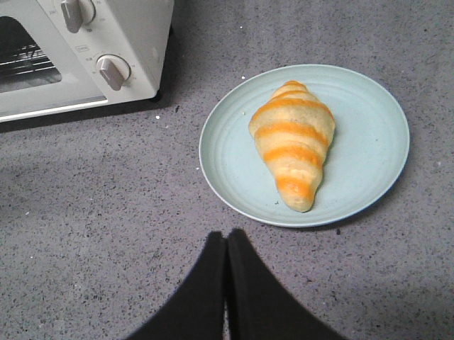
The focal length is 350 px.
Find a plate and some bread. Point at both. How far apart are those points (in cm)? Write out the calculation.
Plate: at (366, 159), depth: about 33.4 cm
Bread: at (292, 127), depth: about 32.2 cm
Offset across the image: about 7.8 cm
Depth offset = 33.4 - 32.2 = 1.2 cm
Distance = sqrt(offset across the image^2 + depth offset^2) = sqrt(7.8^2 + 1.2^2) = 7.9 cm
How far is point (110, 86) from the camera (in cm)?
40.7
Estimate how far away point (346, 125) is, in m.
0.36
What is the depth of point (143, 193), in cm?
37.8
